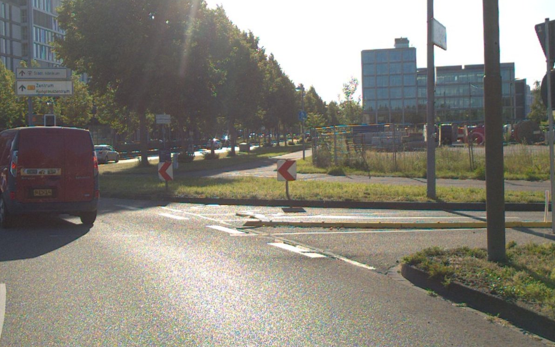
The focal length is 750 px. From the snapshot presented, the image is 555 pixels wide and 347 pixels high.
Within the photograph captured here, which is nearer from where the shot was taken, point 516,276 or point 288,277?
point 516,276

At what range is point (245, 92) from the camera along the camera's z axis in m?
62.4

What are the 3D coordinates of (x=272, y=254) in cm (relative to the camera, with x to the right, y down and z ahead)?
(-6, 104, 1030)

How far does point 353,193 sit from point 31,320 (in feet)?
42.2

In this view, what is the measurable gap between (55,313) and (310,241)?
5.48 m

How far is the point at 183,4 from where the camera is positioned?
42.2m

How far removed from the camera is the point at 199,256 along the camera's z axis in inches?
397

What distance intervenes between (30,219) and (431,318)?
8653 mm

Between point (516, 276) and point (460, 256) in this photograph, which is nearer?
point (516, 276)

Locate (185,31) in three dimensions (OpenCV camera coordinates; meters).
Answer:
(-5.58, -8.23, 45.25)

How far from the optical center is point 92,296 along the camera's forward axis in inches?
293

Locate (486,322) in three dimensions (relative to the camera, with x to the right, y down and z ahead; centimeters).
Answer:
(177, 120, 660)

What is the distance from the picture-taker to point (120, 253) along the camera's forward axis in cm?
1048

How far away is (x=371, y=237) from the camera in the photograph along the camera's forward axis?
39.6 feet

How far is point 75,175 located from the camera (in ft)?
43.0

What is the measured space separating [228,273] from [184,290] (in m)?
1.07

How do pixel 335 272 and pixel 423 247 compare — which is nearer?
pixel 335 272

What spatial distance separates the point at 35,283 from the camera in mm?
8056

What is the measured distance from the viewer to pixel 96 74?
144ft

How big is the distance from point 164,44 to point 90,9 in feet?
14.1

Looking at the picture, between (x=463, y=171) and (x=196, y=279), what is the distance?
2064 cm

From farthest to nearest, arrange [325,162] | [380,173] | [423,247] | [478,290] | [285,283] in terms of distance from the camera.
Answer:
[325,162], [380,173], [423,247], [285,283], [478,290]

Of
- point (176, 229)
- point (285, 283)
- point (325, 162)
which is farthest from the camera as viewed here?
point (325, 162)
